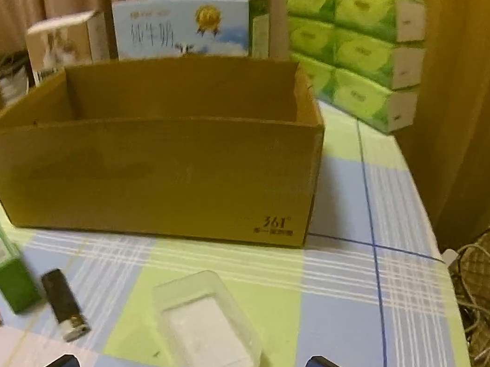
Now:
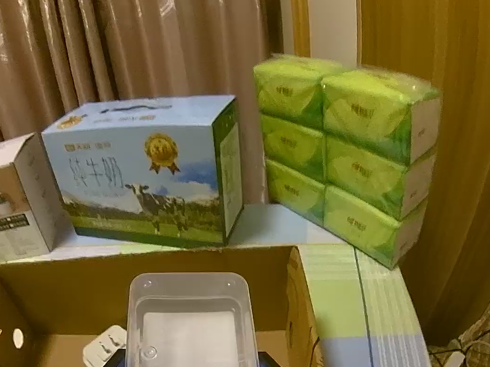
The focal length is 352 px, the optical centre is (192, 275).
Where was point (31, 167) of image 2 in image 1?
[97, 33]
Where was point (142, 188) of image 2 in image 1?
[188, 48]
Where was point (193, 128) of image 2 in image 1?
[234, 3]
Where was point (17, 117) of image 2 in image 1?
hidden
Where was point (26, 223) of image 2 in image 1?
hidden
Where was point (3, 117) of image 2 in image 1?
hidden
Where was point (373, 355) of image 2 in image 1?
[365, 172]
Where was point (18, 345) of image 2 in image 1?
hidden
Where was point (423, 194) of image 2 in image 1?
[414, 79]
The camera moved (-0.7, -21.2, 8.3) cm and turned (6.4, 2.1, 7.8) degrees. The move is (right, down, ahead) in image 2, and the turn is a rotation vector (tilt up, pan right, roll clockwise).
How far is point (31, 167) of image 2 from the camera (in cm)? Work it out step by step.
Match in image 1: (97, 33)
Lens distortion: too large to triangulate
Estimated depth ≈ 51.0 cm
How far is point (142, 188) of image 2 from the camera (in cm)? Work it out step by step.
Match in image 1: (188, 48)
Lens distortion: too large to triangulate
Estimated depth ≈ 48.2 cm
